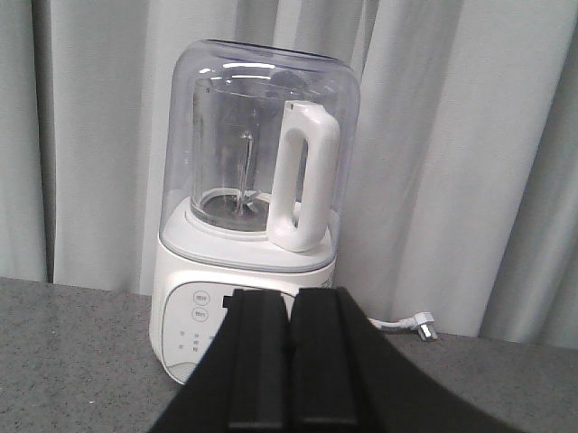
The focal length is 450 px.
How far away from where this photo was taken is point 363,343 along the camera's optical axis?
8.6 centimetres

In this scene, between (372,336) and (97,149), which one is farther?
(97,149)

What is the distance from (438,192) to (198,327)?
1.218 ft

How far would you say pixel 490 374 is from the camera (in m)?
0.598

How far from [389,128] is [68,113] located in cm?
40.9

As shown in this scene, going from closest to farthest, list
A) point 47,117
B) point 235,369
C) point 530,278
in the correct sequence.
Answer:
point 235,369
point 47,117
point 530,278

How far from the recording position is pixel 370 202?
618mm

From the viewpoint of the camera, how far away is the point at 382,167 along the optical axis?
604 mm

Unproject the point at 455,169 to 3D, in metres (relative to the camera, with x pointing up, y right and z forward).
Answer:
(0.044, 0.224, 0.608)

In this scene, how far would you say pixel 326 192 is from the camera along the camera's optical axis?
44.1 centimetres

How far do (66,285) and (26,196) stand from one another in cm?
14.1

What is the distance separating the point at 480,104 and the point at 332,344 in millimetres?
564

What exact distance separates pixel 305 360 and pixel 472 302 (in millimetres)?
646

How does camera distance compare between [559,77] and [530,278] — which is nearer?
[559,77]

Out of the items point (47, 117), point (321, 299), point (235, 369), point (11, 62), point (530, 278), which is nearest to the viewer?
point (235, 369)

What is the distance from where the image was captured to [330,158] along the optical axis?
430 millimetres

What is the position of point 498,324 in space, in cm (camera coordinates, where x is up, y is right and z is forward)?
(-18.8, 31.8, 69.0)

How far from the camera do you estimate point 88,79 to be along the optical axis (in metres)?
0.554

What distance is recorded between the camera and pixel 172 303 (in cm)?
44.3

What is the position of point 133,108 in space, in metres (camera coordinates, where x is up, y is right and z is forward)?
(0.122, -0.206, 0.586)

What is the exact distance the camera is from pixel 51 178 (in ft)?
2.017

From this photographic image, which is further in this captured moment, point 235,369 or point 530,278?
point 530,278

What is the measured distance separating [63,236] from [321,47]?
43.4cm
